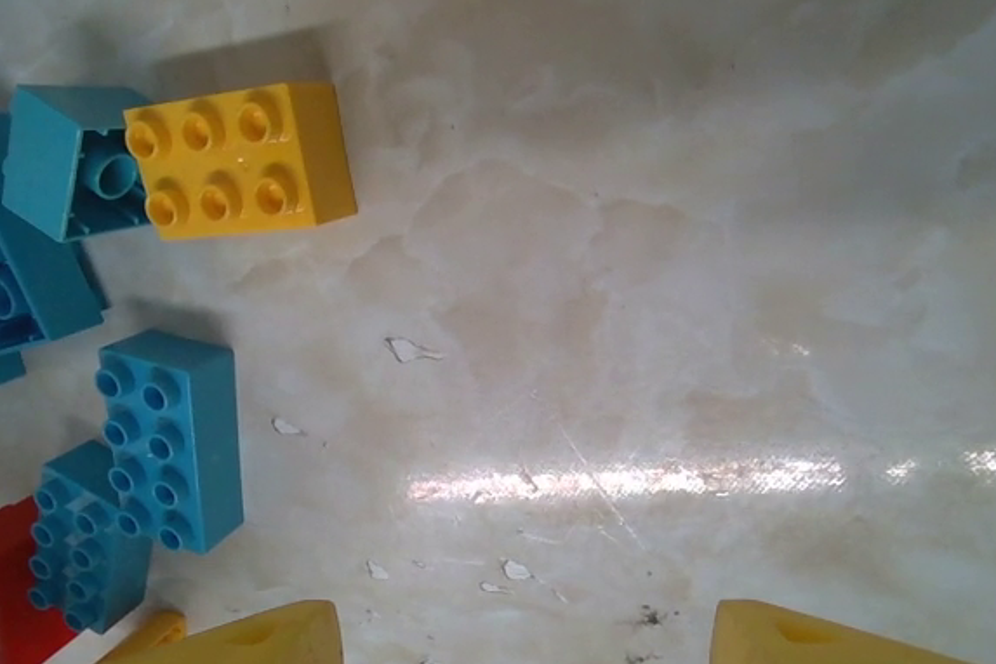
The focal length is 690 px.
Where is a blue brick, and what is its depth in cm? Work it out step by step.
Pixel: (72, 172)
Opposite edges: (74, 239), (77, 88)
Apparent size = √((77 - 74)² + (239 - 88)²) = 151 px
Physical size ≈ 3.6 cm
Distance from the camera = focal length × physical size / apparent size = 690 × 3.6 / 151 = 16.5 cm
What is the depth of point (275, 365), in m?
0.201
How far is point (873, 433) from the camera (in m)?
0.156
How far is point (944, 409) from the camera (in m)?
0.150
